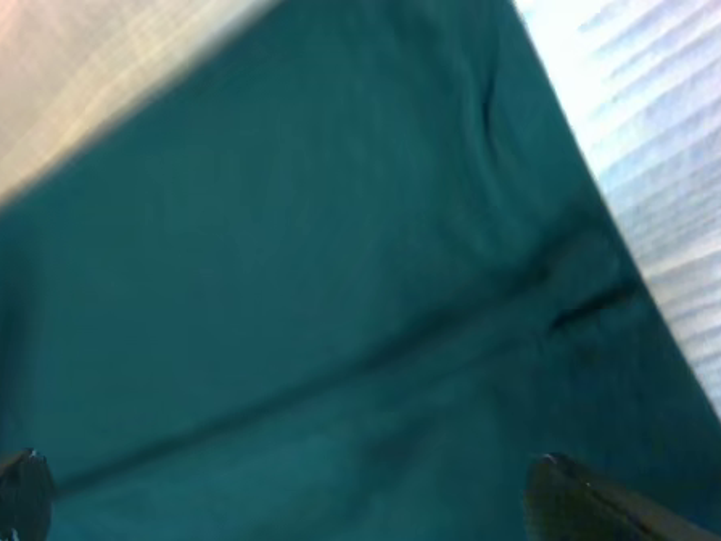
How much farther forward along the approach axis is the cloth near [308, 308] than the fingertips? Tell me briefly.
Answer: Approximately 6.6 inches.
Relative to my fingertips, how far to the side is the cloth near [308, 308]? Tell me briefly.
Answer: Close to 0.4 inches to the right.
